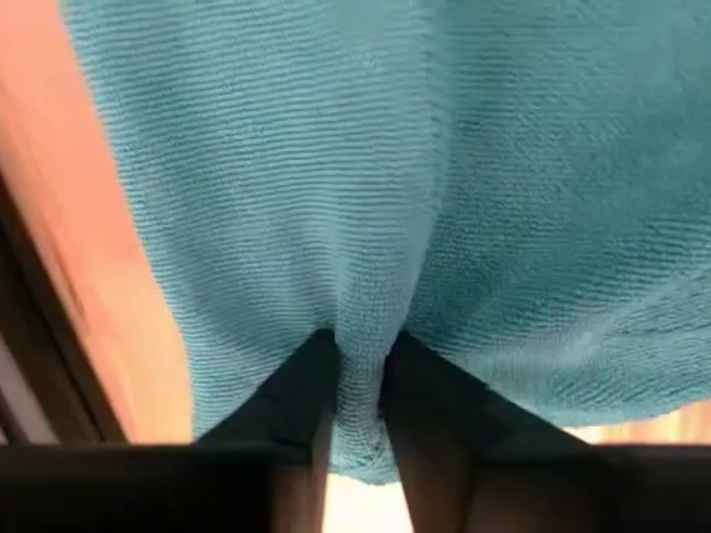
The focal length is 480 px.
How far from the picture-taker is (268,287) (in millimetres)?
100

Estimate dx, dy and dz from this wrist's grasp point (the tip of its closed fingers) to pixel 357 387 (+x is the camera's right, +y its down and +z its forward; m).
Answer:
(-0.001, 0.004, -0.014)

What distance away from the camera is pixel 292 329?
0.10 meters

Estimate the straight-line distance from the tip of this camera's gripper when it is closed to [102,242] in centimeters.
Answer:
6.7

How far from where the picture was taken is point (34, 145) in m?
0.10

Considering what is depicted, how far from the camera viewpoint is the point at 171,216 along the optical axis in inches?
3.72

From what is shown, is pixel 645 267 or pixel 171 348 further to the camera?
pixel 171 348

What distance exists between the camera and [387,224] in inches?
3.51

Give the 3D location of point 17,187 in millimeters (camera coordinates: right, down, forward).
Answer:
(-78, -18, 104)

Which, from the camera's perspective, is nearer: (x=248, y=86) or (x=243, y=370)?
(x=248, y=86)

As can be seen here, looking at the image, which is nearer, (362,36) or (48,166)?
(362,36)

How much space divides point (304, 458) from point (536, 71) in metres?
0.07

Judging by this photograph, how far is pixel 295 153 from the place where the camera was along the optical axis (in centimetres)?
8.8

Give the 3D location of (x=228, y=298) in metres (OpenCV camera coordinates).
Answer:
(-0.027, 0.007, 0.101)

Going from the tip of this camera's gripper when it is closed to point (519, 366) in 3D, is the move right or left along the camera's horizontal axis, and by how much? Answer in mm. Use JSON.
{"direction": "right", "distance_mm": 34}

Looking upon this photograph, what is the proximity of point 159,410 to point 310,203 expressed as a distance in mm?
81

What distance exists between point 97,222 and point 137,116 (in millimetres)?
34

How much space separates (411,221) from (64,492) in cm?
6.9

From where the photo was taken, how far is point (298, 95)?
8.4cm

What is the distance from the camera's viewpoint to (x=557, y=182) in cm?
9.0

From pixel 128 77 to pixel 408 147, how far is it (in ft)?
0.17

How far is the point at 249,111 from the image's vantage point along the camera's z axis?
0.284 feet

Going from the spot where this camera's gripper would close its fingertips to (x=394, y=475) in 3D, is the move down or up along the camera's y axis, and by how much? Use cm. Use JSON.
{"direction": "down", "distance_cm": 2.9}

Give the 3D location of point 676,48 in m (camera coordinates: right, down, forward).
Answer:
(0.051, -0.035, 0.081)

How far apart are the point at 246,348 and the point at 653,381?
0.09 meters
